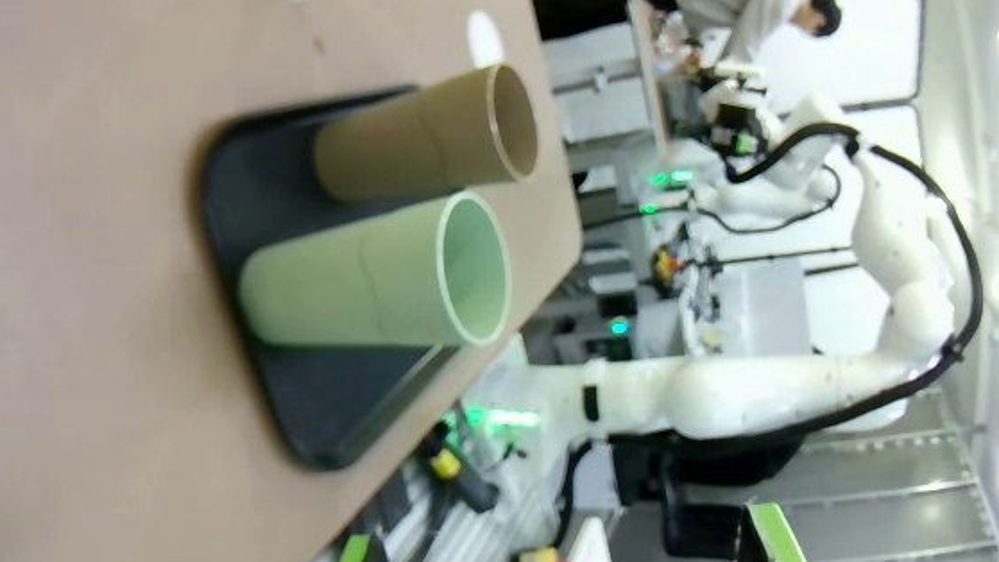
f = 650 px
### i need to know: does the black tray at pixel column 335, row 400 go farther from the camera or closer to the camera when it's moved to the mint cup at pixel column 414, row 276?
closer

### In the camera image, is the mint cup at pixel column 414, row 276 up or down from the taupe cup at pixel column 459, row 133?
down

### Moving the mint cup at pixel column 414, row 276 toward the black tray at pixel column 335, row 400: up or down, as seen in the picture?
down

